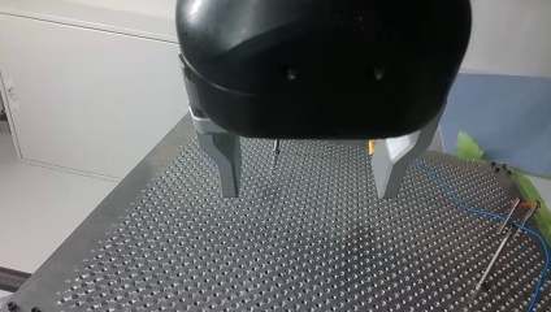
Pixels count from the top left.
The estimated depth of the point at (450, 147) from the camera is 108.1 centimetres.
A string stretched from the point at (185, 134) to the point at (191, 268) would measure 41.5 centimetres.
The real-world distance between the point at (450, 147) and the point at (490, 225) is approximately 36.4 centimetres.
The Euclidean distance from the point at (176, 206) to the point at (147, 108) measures 103.7 centimetres.
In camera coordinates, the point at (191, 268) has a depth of 57.2 centimetres.
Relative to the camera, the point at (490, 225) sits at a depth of 76.3 centimetres.
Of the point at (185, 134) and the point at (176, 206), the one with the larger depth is the point at (185, 134).
